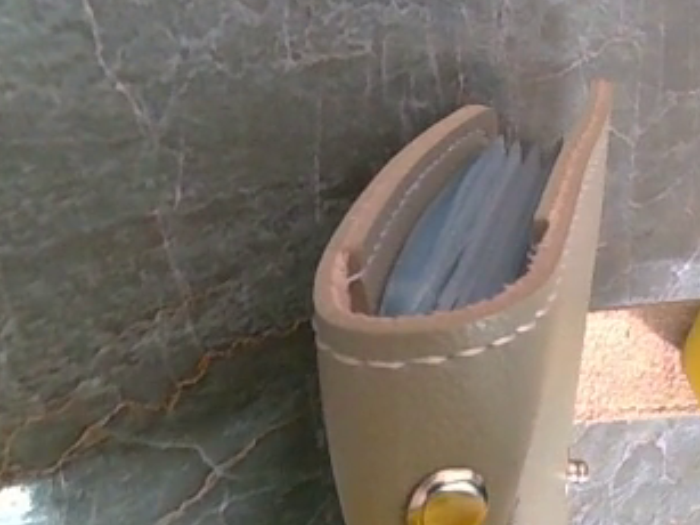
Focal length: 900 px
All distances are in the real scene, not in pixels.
As the crow flies, pixel (115,352) to pixel (336,281) is three centimetres.
Looking at pixel (336,281) and pixel (128,427), the camera sits closer to pixel (336,281).
Relative to the camera, pixel (589,373) sits at a depth of sixteen centimetres.
